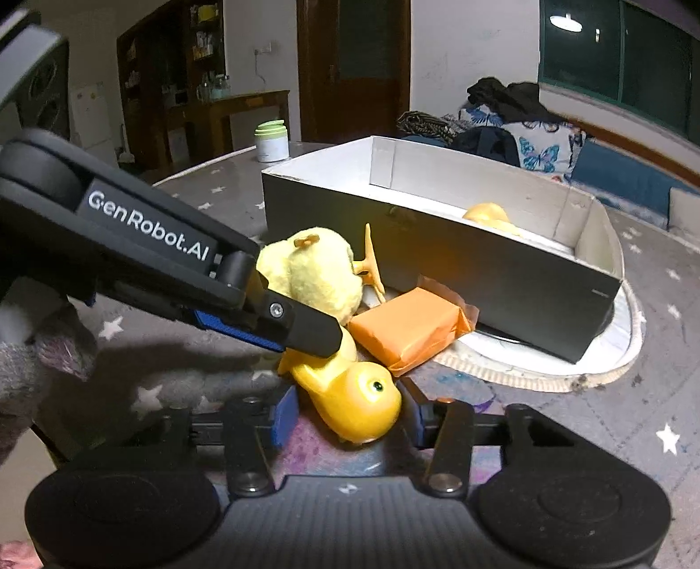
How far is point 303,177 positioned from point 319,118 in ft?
7.685

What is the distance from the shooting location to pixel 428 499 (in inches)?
1.89

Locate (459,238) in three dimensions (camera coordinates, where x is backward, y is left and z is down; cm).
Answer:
(-19.2, -6.6, -2.8)

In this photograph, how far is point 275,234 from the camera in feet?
0.957

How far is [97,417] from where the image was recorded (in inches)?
5.68

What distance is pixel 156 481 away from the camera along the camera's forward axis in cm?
4.6

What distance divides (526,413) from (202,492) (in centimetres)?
8.3

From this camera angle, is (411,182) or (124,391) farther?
(411,182)

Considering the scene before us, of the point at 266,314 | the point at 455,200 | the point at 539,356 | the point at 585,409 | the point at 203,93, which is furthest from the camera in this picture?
the point at 203,93

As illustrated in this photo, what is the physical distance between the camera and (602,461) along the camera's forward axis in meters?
0.047

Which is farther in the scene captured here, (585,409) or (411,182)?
(411,182)

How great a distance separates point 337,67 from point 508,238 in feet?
8.452

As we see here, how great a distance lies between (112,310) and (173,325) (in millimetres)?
75

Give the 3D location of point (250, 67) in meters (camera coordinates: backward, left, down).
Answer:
(-2.228, 0.815, -1.814)

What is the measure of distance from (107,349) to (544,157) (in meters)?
1.700

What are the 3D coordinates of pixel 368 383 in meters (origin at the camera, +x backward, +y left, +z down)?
(-0.131, -0.007, 0.040)

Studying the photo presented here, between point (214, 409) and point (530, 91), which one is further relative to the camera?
point (530, 91)

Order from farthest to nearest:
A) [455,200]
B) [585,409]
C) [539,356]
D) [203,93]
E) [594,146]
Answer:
1. [203,93]
2. [594,146]
3. [455,200]
4. [539,356]
5. [585,409]

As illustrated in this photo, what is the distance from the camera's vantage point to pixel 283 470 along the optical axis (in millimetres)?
133

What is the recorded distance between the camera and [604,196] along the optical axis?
1.357 m

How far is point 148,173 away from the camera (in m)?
3.305

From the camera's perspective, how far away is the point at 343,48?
2026mm

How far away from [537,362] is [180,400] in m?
0.221
